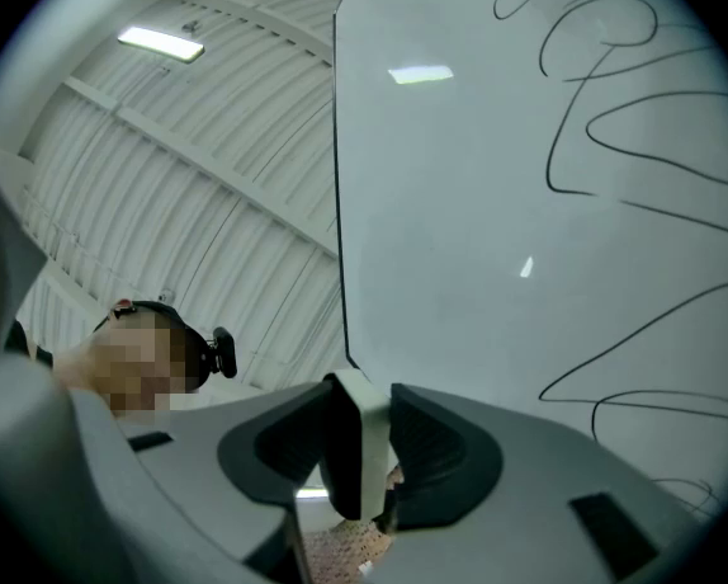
Query: Please report how much more distance separates the camera from pixel 369,296 than from the eraser at 354,439. Answer in m. Round it. Just the number.
Result: 0.26
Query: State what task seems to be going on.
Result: The gripper seems to be holding an eraser to wipe black marker lines off a whiteboard.
Query: Work out how far pixel 254,161 is from the eraser at 354,439. Answer in m. Round it. Just the number.
Result: 1.87
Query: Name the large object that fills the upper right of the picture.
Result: It is a whiteboard with black marker lines on it.
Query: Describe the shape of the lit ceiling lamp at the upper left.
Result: The lit ceiling lamp is a long, narrow rectangle.
